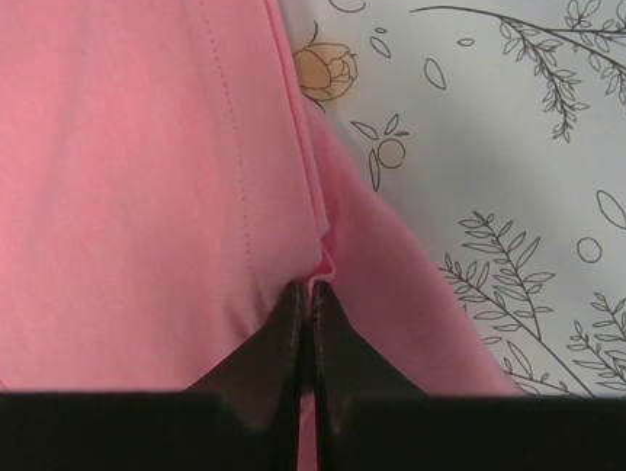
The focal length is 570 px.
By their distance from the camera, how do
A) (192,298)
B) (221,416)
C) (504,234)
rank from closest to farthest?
(221,416), (504,234), (192,298)

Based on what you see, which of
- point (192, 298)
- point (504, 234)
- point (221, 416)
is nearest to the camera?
point (221, 416)

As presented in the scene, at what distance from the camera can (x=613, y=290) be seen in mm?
141

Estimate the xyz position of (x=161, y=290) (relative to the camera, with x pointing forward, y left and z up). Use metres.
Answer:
(0.171, 0.045, -0.016)

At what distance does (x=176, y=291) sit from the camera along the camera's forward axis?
0.558ft

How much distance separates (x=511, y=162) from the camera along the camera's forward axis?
145 millimetres

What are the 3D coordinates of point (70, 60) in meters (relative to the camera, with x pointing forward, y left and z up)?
(0.173, 0.074, 0.054)

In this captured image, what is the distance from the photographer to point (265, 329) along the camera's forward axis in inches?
4.31

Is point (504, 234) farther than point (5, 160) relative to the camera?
No

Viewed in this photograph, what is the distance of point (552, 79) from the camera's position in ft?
0.466

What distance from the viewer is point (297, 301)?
5.03 inches

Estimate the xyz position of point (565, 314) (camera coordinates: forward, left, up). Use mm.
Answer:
(143, -64, -20)

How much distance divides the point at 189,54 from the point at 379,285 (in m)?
0.087

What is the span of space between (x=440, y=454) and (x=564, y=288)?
0.124 metres

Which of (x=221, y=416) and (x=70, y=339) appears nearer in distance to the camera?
(x=221, y=416)

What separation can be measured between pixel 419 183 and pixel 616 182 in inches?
1.90

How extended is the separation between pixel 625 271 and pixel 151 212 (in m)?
0.130

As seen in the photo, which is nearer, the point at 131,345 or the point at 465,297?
the point at 465,297

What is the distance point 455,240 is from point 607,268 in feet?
0.123

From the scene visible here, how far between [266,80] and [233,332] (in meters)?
0.072

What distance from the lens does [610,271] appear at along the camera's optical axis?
0.141m

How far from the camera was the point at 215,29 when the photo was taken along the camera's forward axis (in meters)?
0.163

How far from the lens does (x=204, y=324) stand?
169 millimetres
